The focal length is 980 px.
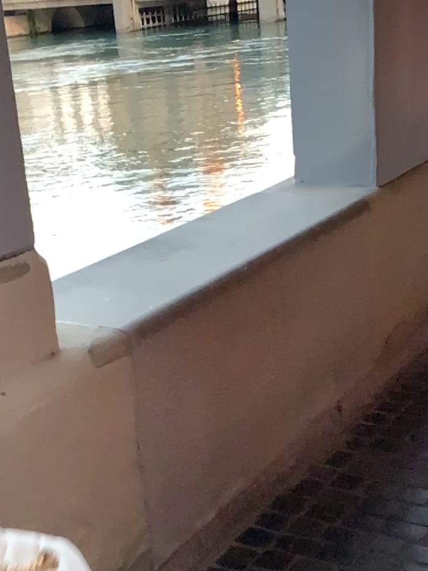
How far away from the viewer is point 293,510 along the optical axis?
104 inches

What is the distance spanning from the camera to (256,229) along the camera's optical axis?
2.83 m

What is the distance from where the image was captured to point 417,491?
8.83 ft

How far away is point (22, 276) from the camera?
188 cm

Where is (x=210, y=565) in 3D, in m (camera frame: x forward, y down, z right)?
(2.41, 0.70, -0.01)

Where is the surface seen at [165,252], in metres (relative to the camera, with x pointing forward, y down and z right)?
(2.64, -0.09, -0.13)

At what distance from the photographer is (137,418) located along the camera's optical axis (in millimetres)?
2138

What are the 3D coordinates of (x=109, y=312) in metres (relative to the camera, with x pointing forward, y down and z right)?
(2.21, 0.06, -0.24)

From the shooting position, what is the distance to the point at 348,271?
3016 mm

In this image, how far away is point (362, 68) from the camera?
124 inches

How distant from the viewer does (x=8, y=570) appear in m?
0.80

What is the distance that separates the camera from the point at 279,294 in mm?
2657
